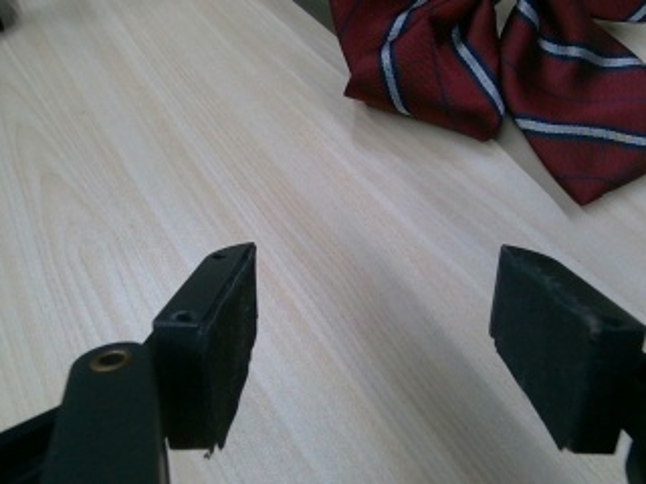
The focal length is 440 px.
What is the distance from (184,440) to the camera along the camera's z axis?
0.07 metres

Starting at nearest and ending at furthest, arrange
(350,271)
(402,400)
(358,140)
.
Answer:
(402,400) < (350,271) < (358,140)

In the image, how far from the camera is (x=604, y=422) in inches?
2.74

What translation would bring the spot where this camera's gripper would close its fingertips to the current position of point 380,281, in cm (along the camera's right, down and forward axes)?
(1.1, 0.9, 5.9)

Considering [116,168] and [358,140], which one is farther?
[116,168]

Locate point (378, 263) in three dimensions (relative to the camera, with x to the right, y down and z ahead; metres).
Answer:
(0.022, 0.008, 0.174)

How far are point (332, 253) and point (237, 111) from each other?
9.0 centimetres

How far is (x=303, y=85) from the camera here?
213 millimetres

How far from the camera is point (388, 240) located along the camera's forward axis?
0.18 meters

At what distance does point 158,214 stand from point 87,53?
125 millimetres

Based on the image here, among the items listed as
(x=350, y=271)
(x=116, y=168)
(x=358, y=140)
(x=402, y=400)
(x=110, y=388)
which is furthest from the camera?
(x=116, y=168)

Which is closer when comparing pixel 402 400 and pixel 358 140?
pixel 402 400

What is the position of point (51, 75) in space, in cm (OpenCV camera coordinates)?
(-15.7, -9.6, 25.5)

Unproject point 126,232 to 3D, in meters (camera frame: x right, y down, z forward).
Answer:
(-0.090, -0.004, 0.204)

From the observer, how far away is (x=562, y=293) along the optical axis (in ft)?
0.25

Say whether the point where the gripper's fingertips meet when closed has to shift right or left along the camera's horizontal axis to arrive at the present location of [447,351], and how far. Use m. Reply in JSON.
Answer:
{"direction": "right", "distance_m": 0.033}

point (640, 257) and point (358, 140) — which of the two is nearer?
point (640, 257)

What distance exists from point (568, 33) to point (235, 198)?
15.2 centimetres

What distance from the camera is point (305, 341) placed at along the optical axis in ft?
0.55

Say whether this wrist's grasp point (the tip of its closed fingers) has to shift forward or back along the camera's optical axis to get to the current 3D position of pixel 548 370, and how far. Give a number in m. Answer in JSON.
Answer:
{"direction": "back", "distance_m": 0.033}

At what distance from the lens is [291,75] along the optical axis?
0.22m

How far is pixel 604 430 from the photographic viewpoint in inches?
2.76

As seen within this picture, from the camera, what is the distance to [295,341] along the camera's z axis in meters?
0.17

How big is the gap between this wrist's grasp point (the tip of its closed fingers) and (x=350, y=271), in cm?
6.3

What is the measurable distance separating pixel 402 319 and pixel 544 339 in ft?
0.28

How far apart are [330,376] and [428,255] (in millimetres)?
60

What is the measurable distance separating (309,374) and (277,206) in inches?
2.85
